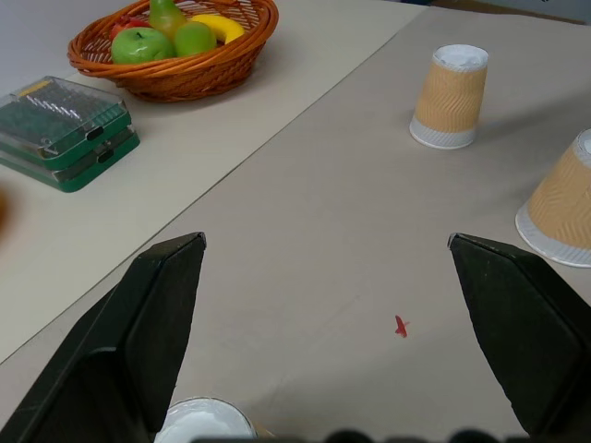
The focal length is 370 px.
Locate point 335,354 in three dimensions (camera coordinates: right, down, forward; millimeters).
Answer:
(25, 87, 238)

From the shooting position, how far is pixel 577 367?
6.2 centimetres

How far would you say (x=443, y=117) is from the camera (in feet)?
1.158

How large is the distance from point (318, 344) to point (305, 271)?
6.0 cm

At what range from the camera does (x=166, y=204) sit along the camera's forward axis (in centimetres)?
35.3

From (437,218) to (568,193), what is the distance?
9.3 centimetres

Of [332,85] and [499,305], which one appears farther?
[332,85]

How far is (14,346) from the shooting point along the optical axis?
0.261m

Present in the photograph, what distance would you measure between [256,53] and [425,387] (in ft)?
1.387

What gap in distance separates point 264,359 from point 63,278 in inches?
7.45

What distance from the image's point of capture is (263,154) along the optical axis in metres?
0.392

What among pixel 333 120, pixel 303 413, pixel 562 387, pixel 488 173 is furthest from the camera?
pixel 333 120

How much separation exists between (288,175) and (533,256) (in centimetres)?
29.9

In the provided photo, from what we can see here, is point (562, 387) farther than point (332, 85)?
No

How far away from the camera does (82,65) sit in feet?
1.399

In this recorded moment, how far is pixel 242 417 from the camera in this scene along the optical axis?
0.475ft

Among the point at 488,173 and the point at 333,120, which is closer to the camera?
the point at 488,173

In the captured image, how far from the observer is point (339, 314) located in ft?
0.846

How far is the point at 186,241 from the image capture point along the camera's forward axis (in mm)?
92

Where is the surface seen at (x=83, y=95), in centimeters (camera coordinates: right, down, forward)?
(-23.8, -14.2, 40.5)

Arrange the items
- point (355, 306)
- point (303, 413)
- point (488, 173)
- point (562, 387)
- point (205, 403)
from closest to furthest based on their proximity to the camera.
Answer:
1. point (562, 387)
2. point (205, 403)
3. point (303, 413)
4. point (355, 306)
5. point (488, 173)

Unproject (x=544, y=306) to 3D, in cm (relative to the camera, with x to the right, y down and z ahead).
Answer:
(4.5, 1.6, 6.6)

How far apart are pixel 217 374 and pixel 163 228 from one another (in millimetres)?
151
